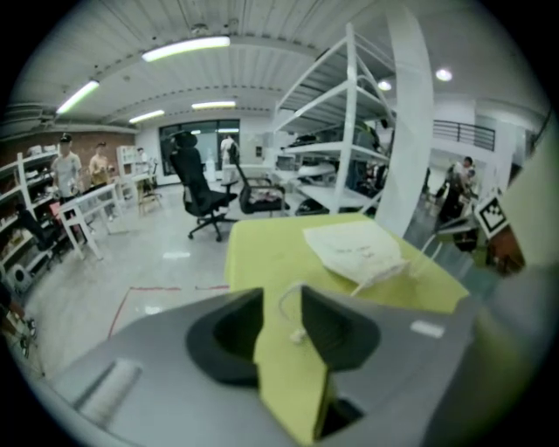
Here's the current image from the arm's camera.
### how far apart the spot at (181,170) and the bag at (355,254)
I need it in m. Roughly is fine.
roughly 1.54 meters

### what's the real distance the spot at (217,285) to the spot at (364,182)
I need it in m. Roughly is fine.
It's about 1.92 meters.

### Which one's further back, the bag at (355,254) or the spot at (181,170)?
The spot at (181,170) is further.

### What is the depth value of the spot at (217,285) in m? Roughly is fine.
I'd estimate 0.91 meters.

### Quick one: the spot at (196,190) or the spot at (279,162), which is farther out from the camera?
Farther: the spot at (279,162)

